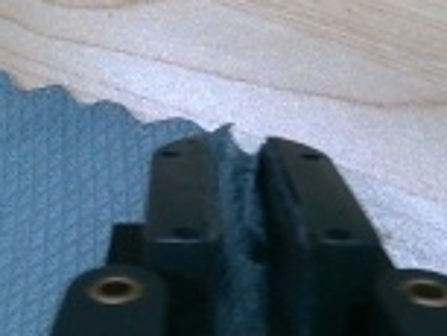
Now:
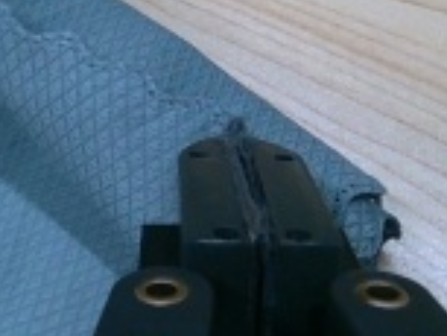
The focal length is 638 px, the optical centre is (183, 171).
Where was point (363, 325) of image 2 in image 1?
on the gripper
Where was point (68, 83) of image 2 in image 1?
moved
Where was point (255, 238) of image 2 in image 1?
on the gripper
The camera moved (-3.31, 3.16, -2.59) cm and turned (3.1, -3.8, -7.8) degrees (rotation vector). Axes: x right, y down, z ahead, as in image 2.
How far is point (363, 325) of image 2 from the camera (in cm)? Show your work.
Match in image 1: it moves with the camera, so can't triangulate
Depth by eye: about 6.5 cm
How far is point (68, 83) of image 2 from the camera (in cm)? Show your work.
Match in image 1: it moved, so can't triangulate
Depth by eye: about 11.5 cm
